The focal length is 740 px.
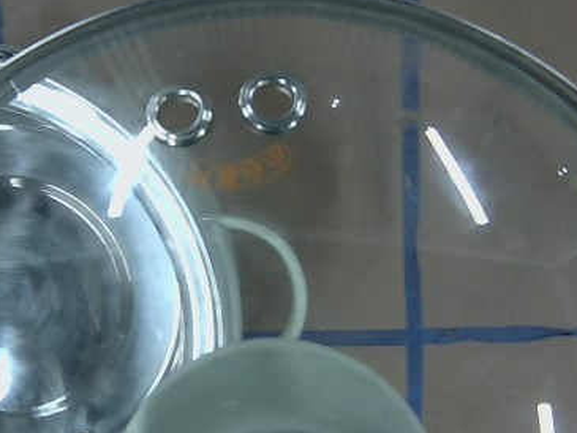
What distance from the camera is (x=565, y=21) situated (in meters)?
0.440

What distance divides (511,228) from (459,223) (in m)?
0.029

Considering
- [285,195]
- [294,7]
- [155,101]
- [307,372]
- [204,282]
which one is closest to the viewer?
[307,372]

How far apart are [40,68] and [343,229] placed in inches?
10.81

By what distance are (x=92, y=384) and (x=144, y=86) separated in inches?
7.26

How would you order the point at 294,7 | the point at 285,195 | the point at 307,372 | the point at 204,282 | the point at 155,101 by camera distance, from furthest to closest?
the point at 285,195 → the point at 204,282 → the point at 155,101 → the point at 294,7 → the point at 307,372

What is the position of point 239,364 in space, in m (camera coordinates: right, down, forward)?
(-0.010, 0.031, 0.153)

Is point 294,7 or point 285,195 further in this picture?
point 285,195

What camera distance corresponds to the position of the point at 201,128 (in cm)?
26.3

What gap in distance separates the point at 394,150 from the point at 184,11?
10.24 inches

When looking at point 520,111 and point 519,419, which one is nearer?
point 520,111

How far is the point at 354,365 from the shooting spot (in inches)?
6.16

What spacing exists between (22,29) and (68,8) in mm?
30

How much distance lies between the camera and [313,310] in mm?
443

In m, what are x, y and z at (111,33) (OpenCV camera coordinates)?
(-0.046, -0.048, 0.190)

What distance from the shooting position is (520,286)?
17.68 inches

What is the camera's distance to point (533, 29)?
43.9 cm

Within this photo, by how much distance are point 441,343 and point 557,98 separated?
0.278 m

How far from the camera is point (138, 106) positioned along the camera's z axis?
0.745 feet

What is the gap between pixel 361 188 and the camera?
0.437m

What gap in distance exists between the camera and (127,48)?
0.198 metres

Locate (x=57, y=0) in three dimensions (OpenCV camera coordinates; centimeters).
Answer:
(-13.4, -12.6, 42.1)

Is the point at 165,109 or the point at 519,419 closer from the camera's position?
the point at 165,109
